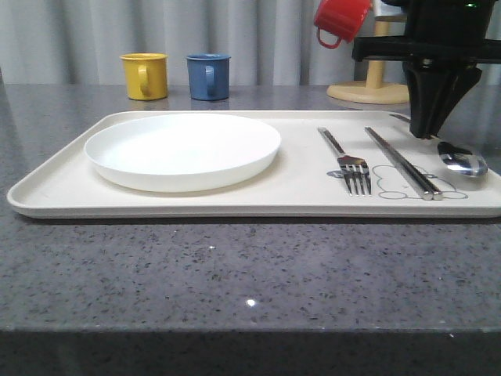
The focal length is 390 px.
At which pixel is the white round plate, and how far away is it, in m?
(133, 146), 0.413 m
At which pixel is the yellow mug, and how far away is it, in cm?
(145, 74), 60.6 cm
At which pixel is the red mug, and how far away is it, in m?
(344, 19), 0.605 m
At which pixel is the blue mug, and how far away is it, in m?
(209, 74), 0.600 m
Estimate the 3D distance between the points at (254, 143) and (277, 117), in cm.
10.0
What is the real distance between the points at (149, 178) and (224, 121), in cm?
18.1
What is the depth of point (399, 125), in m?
0.48
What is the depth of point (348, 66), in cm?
75.7
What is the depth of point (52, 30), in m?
0.74
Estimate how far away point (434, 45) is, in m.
0.33
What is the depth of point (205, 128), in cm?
45.5
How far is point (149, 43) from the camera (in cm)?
81.3
